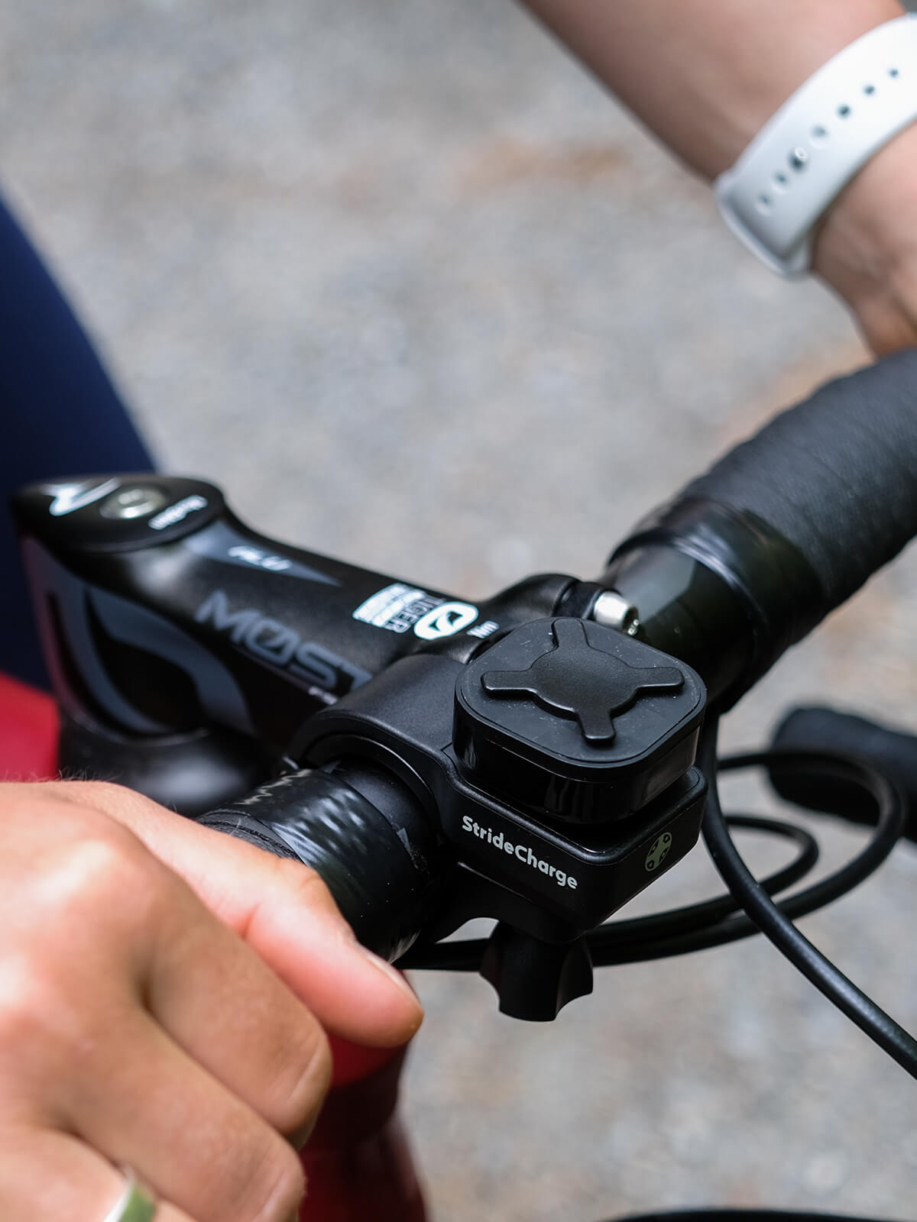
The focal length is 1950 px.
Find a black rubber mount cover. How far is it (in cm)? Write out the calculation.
Pixel: (576, 720)
Opposite edges: (456, 715), (698, 725)
Apparent size = sqrt((698 - 456)^2 + (725 - 715)^2) = 242 px
Physical size ≈ 4.9 cm
Depth = focal length * physical size / apparent size = 1950 * 4.9 / 242 = 39.5 cm
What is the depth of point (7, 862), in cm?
34.1
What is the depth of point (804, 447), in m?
0.521
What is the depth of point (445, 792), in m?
0.413
